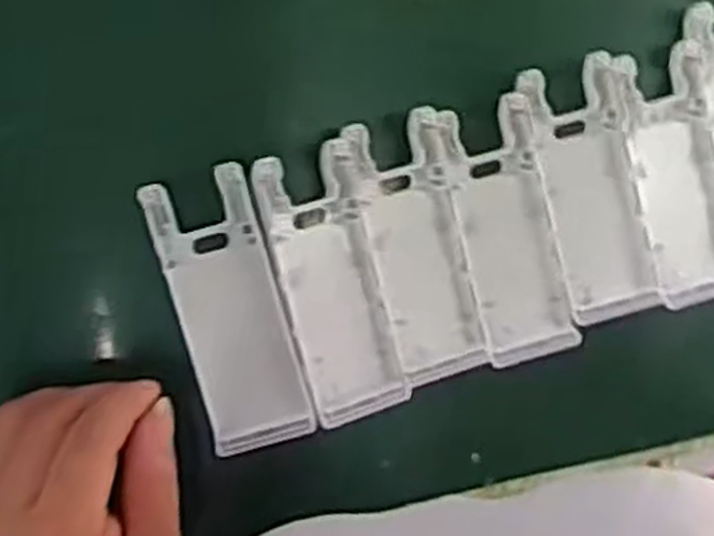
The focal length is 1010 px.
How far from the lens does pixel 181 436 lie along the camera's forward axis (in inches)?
15.04

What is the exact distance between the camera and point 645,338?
44.5cm

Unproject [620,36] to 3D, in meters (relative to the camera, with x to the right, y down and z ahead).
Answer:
(0.108, -0.095, 0.419)

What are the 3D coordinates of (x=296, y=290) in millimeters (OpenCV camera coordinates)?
(-23, 9, 392)

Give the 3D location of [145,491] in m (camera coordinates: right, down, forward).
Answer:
(-0.076, 0.080, 0.361)

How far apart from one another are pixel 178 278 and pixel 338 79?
3.94 inches

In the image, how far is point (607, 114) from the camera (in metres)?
0.419

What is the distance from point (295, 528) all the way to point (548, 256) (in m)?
0.170

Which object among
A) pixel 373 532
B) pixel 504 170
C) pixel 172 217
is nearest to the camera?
pixel 373 532

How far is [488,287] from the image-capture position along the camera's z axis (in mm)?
423

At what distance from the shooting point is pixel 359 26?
402 mm

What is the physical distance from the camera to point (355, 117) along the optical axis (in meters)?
0.399

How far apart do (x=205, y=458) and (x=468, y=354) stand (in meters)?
0.113

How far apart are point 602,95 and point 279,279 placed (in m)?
0.154

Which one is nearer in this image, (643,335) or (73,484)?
(73,484)

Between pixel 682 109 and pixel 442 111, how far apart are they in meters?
0.106

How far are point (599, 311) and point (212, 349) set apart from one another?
160 millimetres

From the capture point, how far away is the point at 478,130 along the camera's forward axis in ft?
1.351

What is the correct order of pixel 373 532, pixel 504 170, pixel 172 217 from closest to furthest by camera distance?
1. pixel 373 532
2. pixel 172 217
3. pixel 504 170

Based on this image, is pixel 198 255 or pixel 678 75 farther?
pixel 678 75

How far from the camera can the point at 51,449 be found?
343 millimetres

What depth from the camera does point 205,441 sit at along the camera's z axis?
0.387 meters

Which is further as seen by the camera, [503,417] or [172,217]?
[503,417]
